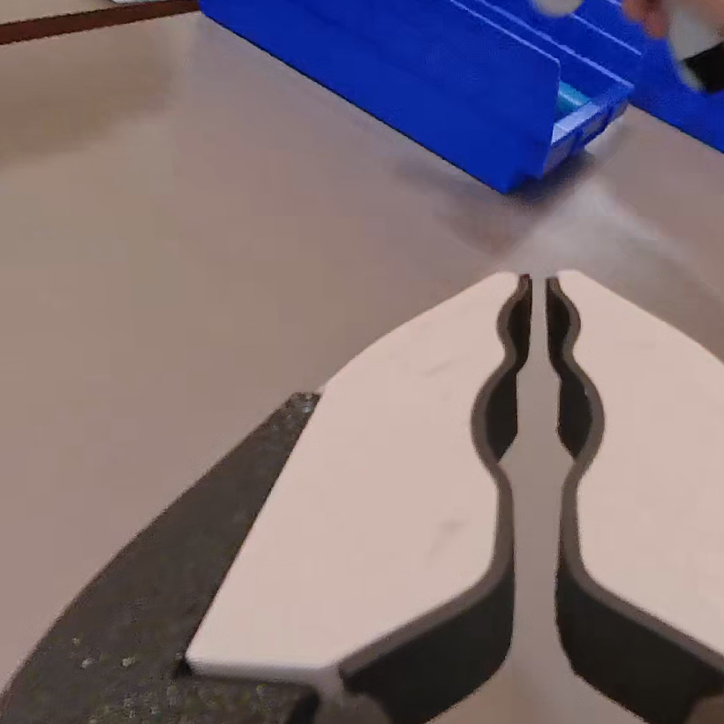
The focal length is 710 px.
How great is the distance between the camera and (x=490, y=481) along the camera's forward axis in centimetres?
8.0

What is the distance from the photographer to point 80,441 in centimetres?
28.1

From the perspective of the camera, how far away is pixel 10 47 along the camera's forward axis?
455 mm

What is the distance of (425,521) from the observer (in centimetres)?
7.8

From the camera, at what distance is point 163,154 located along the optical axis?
0.42m

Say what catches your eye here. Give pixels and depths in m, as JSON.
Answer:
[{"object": "grey table", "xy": [61, 316], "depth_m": 0.321}]

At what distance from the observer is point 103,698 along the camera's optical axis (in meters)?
0.07

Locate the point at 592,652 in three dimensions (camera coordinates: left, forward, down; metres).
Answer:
(-0.024, 0.070, 0.029)

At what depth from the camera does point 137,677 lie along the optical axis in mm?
70

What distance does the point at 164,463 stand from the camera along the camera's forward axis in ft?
0.92

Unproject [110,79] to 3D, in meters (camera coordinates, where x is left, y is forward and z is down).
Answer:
(0.134, 0.457, -0.165)
